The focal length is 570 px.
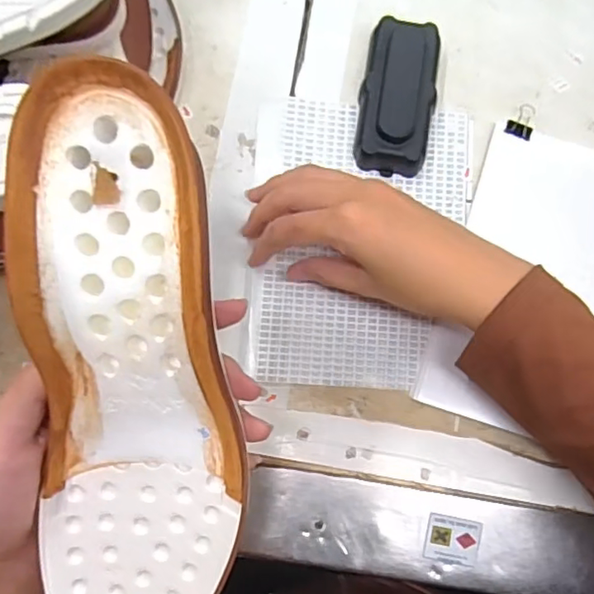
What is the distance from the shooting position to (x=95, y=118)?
0.705ft

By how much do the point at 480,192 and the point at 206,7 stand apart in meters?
0.238

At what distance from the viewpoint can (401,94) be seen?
0.402 meters

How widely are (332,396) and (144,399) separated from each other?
0.157m

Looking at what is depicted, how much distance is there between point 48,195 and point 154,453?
11.8 centimetres

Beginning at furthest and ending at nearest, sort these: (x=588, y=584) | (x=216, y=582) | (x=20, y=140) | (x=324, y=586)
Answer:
(x=324, y=586) > (x=588, y=584) > (x=216, y=582) > (x=20, y=140)

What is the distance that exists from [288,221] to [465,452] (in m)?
0.188

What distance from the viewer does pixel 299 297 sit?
0.392 meters

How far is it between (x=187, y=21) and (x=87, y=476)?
32.7cm

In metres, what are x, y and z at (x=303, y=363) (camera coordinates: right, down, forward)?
(0.005, 0.046, 0.380)

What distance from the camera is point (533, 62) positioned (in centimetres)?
43.4

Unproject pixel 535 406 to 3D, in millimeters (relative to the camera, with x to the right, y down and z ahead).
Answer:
(133, 61, 304)

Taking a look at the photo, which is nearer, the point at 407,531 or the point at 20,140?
the point at 20,140

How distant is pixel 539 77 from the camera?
43.0cm

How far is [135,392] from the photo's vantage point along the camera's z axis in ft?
0.804

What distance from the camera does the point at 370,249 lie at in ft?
1.040

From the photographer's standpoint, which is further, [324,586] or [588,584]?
[324,586]

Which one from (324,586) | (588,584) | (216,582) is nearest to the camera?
(216,582)

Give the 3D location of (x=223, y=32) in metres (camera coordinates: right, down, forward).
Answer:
(-0.051, -0.188, 0.441)

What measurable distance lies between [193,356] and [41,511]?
11.0 cm

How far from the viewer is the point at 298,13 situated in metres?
0.445

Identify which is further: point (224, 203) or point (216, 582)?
point (224, 203)

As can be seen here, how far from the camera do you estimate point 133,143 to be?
0.708 ft
